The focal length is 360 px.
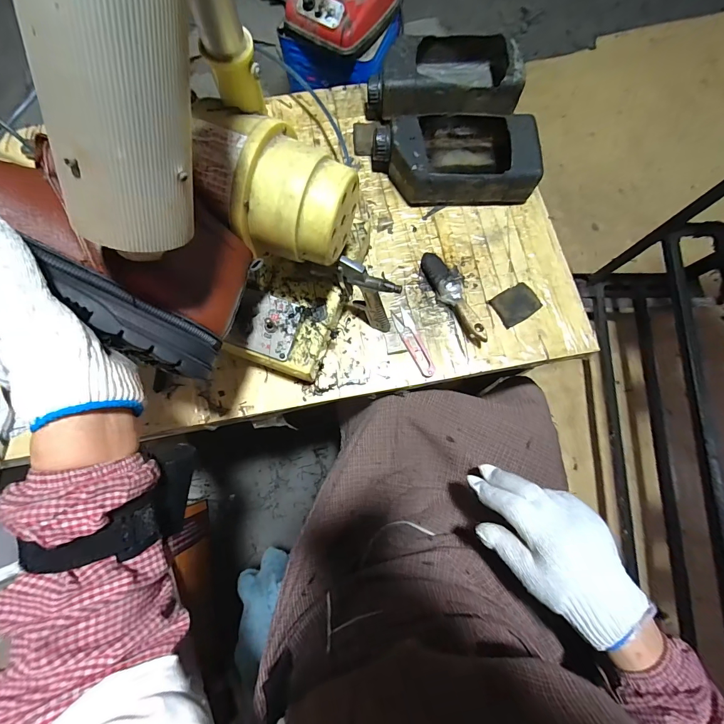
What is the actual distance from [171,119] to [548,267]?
488 mm

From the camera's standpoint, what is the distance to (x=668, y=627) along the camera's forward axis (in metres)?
0.844

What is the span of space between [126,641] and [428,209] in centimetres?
55.9

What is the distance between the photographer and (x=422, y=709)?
20.9 cm

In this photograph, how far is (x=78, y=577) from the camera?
21.0 cm

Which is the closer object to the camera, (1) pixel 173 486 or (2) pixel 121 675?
(2) pixel 121 675

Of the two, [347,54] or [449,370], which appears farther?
[347,54]

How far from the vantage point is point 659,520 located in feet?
2.795

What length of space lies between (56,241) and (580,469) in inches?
43.86

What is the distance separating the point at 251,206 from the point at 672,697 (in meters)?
0.506

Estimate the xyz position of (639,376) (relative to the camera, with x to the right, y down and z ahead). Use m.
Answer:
(0.763, 0.040, 0.986)

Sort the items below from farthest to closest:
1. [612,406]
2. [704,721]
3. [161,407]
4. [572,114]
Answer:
[572,114] > [612,406] > [161,407] > [704,721]

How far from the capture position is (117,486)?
0.219 metres

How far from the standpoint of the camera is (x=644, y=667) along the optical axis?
28.2 centimetres

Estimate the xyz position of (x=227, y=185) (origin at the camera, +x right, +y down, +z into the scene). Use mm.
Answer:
(-110, -144, 292)

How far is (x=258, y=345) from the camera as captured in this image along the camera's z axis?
40.9 centimetres

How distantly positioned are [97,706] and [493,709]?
0.742 feet

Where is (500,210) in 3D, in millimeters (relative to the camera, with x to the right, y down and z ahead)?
(205, -225, 532)

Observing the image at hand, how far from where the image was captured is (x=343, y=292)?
43.7 centimetres

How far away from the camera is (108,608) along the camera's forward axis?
0.727 ft

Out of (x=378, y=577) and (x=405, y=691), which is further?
(x=378, y=577)

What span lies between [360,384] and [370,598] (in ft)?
0.767

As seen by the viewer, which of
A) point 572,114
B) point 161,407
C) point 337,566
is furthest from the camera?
point 572,114
